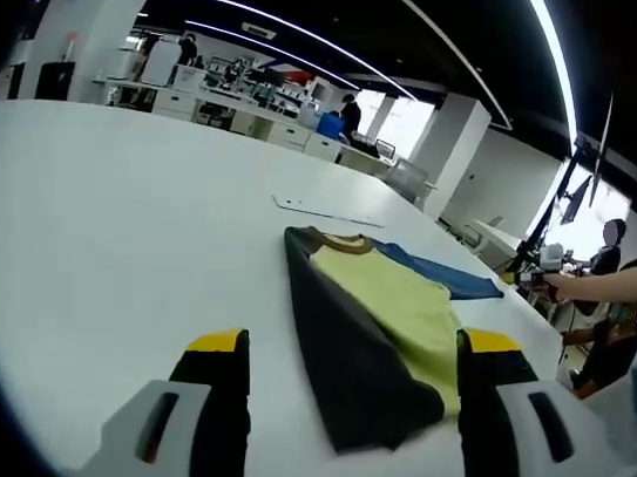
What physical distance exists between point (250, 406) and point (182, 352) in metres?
0.068

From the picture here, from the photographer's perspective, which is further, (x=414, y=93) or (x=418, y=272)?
(x=414, y=93)

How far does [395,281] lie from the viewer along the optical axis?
0.391 metres

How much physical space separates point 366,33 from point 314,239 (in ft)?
15.134

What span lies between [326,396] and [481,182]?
5.425 metres

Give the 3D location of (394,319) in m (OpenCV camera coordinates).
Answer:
(0.090, 0.099, 0.277)

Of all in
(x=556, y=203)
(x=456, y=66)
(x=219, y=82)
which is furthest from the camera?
(x=219, y=82)

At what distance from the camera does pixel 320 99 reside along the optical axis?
5.021m

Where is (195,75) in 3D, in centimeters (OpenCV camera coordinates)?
(-113.8, -138.2, 161.7)

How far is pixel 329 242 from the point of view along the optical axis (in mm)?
415

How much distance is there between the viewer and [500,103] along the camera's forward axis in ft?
10.022

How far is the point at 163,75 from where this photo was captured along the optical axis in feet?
4.817

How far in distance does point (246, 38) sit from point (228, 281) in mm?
6886

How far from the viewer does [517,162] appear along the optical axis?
3579 mm

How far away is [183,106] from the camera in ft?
5.486

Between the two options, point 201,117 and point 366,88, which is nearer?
point 201,117

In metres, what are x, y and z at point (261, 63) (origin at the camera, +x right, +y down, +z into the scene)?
(-1.715, -4.622, 5.312)

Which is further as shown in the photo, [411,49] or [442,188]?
[442,188]

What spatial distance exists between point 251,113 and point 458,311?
234.7 cm

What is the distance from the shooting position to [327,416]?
0.162 metres

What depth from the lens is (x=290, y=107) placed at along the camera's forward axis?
535.9cm

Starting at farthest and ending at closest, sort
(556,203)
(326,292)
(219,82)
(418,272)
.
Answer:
(219,82) > (556,203) > (418,272) > (326,292)

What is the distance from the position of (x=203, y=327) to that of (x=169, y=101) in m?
2.193
